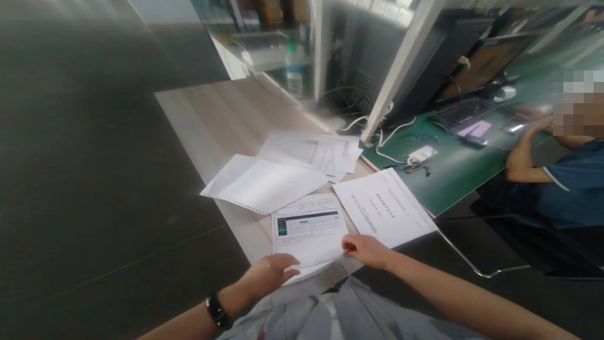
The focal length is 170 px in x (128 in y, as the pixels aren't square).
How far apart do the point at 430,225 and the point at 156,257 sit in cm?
161.0

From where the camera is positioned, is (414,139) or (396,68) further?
(414,139)

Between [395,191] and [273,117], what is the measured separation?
0.639m

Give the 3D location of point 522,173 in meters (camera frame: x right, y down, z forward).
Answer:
(0.793, 0.014, 0.494)

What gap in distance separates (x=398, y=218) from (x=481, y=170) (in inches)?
17.50

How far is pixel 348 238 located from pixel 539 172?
0.767 metres

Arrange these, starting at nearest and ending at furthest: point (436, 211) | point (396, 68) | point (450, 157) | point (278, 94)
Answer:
point (396, 68), point (436, 211), point (450, 157), point (278, 94)

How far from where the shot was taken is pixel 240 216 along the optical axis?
1.749 ft

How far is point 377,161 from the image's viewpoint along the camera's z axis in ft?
1.997

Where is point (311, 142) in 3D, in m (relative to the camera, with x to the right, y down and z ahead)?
(0.042, -0.138, 0.692)

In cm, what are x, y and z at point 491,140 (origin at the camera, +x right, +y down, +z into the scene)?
(84.2, -18.0, 65.0)

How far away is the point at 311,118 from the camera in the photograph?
2.481ft

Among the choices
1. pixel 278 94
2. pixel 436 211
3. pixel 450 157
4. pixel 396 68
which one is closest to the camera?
pixel 396 68

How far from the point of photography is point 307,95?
0.806m

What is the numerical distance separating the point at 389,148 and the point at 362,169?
0.163 metres

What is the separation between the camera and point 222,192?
588mm

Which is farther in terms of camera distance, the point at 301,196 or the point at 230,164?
the point at 230,164

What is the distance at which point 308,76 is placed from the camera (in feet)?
2.556

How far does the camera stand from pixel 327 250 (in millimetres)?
446

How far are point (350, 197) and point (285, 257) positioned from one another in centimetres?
29.2

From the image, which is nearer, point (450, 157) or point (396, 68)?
point (396, 68)

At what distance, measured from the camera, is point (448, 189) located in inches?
20.56

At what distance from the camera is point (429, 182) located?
0.540m
